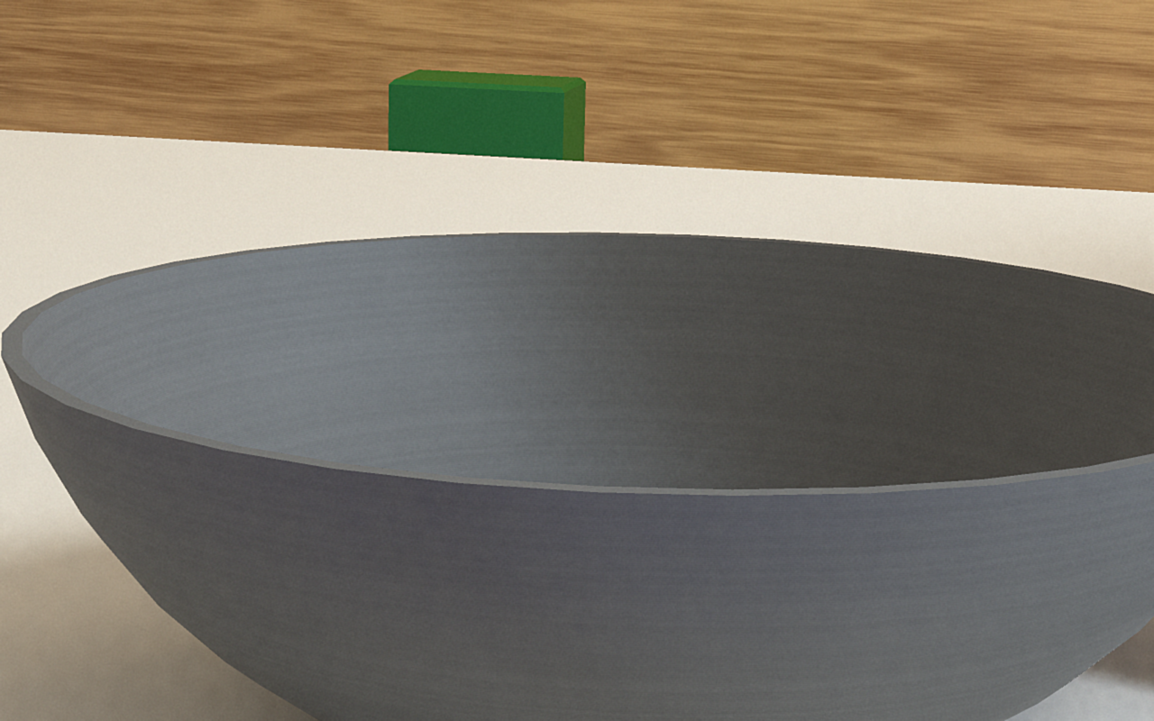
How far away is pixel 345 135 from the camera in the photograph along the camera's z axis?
10.375ft

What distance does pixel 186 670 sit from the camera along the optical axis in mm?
502

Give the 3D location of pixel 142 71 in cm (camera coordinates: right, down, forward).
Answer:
(-44.2, -29.4, 324.0)

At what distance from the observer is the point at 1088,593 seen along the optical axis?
1.363 ft

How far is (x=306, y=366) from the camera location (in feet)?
1.78

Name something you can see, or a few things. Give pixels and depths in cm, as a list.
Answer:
- bowl (614, 408): 55.9 cm

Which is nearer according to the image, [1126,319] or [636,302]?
[1126,319]

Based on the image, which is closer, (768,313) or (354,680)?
(354,680)

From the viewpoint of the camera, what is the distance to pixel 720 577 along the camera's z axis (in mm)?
389

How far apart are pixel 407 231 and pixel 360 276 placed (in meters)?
0.37

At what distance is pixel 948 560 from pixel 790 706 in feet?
0.10

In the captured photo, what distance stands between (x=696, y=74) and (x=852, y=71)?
15.4 centimetres

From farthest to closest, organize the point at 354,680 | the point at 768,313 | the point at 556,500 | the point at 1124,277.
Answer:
the point at 1124,277
the point at 768,313
the point at 354,680
the point at 556,500

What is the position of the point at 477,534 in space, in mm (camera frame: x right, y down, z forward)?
(-12, 21, 389)

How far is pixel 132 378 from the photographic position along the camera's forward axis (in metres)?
0.51

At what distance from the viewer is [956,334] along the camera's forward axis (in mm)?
548

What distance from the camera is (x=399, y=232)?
3.010ft

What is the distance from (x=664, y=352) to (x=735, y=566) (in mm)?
177
